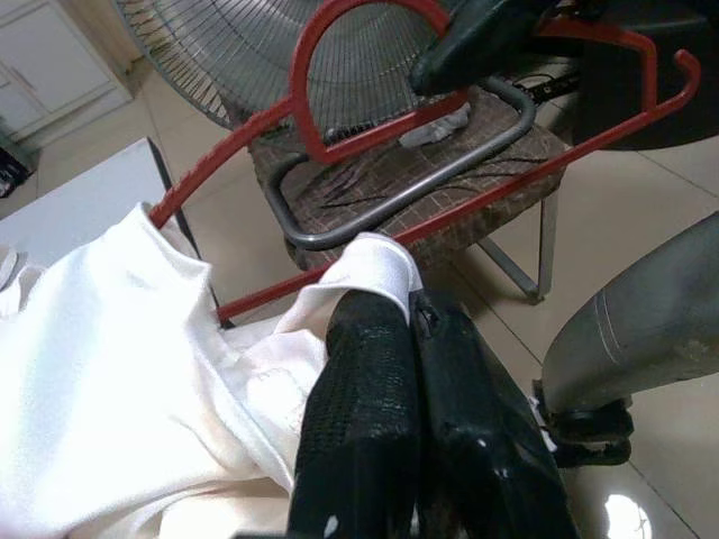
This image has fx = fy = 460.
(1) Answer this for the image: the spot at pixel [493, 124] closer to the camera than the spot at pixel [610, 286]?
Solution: No
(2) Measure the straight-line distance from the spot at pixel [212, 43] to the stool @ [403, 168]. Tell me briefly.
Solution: Around 0.335 m, point to point.
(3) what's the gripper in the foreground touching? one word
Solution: cloth
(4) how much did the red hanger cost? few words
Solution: can't tell from the photo
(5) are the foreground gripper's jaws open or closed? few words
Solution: closed, or nearly so
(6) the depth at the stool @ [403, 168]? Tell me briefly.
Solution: 0.707 m, roughly.
